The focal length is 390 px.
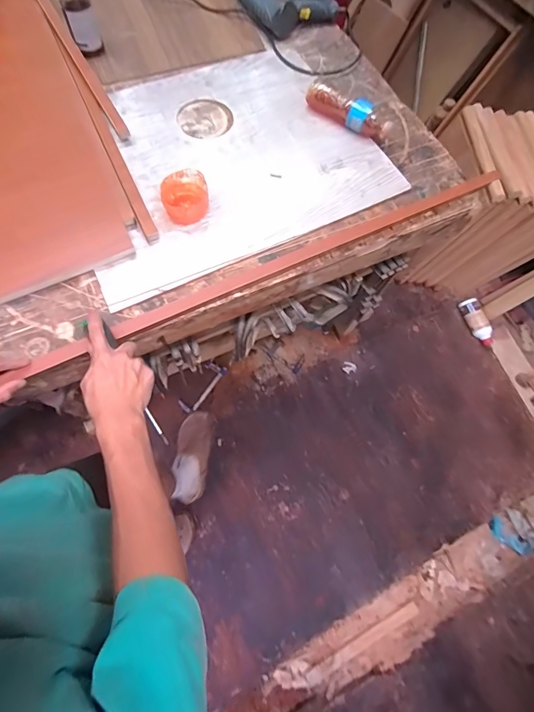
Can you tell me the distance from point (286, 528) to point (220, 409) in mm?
423

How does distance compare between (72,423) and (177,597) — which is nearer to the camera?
(177,597)

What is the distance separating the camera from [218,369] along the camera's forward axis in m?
1.417

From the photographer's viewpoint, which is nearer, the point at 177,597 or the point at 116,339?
the point at 177,597

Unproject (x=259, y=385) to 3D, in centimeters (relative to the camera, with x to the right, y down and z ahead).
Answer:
(-2.9, 9.0, 143.2)

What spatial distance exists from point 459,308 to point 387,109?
979 mm

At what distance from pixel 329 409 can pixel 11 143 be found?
1.201 m

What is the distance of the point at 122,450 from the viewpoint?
45.6cm

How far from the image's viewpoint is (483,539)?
1397 millimetres

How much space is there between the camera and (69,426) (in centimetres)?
133.0

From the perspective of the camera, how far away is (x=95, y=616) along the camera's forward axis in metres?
0.442

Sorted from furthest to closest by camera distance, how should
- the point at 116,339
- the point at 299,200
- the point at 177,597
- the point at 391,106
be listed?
the point at 391,106, the point at 299,200, the point at 116,339, the point at 177,597

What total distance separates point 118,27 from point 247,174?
0.502 m

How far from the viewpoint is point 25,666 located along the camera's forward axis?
318 mm

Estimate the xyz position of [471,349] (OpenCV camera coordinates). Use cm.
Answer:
(77.7, -4.4, 152.5)

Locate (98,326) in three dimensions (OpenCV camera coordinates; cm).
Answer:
(-23.3, -4.5, 52.9)

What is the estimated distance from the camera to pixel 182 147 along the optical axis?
704 millimetres

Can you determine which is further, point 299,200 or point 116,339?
point 299,200

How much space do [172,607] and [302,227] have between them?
55.8 cm

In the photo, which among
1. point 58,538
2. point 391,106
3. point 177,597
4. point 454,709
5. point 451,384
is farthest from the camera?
point 451,384

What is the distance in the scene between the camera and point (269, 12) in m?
0.779

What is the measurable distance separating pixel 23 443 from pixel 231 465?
66.2 centimetres

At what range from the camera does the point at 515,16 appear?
1.297 meters
